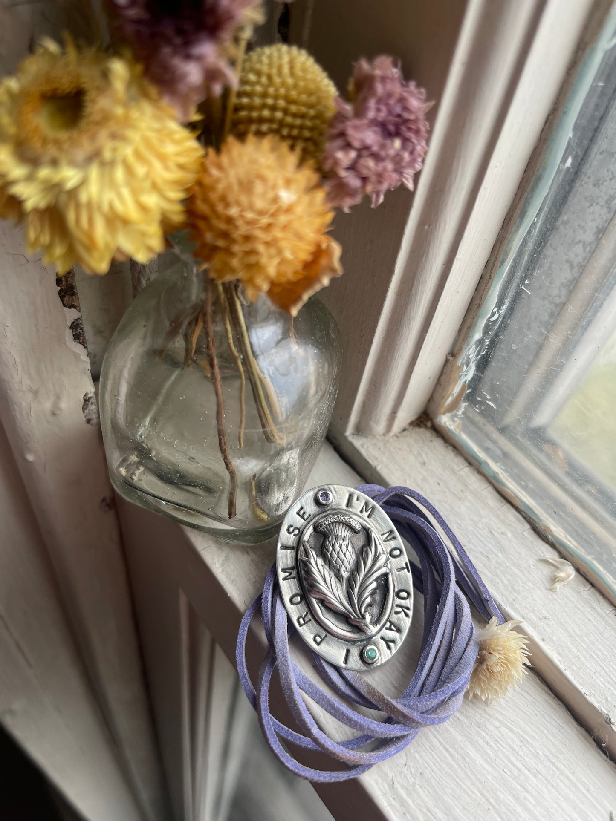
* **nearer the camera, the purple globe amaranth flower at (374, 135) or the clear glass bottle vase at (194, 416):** The purple globe amaranth flower.
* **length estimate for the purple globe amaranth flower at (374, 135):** 0.028 m.
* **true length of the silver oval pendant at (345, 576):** 0.047 m.
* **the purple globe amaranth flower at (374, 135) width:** 0.018 m.
